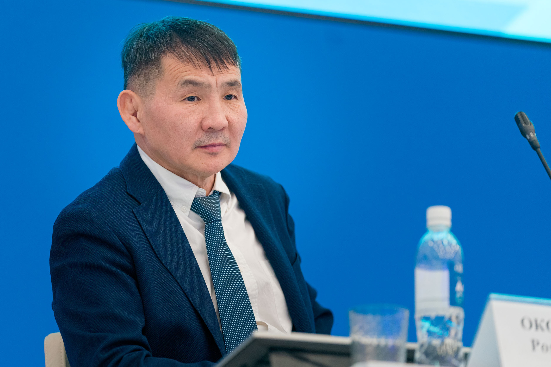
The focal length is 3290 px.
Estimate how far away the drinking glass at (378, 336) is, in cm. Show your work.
Edge pixels: (350, 332), (407, 332)
True size ≈ 7.2 cm
Size in the image = 407 - 350 = 57 px
Distance from the camera = focal length * true size / size in the image = 3290 * 7.2 / 57 = 415.6 cm
